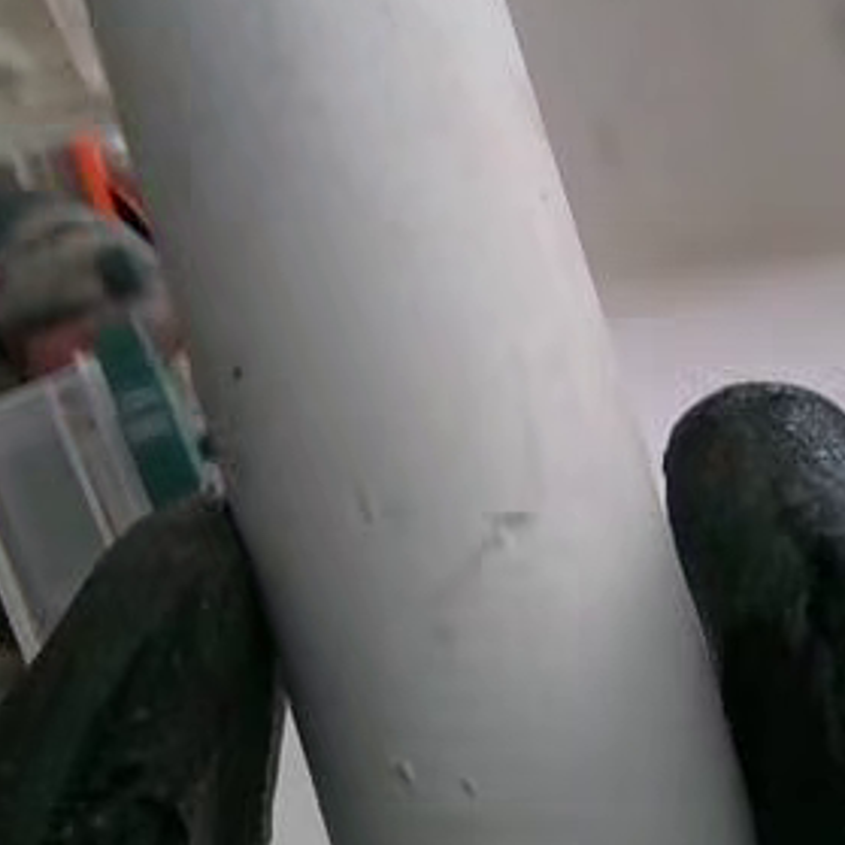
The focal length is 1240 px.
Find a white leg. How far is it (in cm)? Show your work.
Position in the image: (440, 486)
Edge pixels: (212, 417), (593, 306)
Apparent size = √((593 − 212)² + (417 − 306)²) = 397 px
Physical size ≈ 2.7 cm
Distance from the camera = focal length × physical size ÷ apparent size = 1240 × 2.7 ÷ 397 = 8.4 cm
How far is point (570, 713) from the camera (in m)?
0.075
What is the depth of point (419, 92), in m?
0.077
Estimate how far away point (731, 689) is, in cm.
7.8
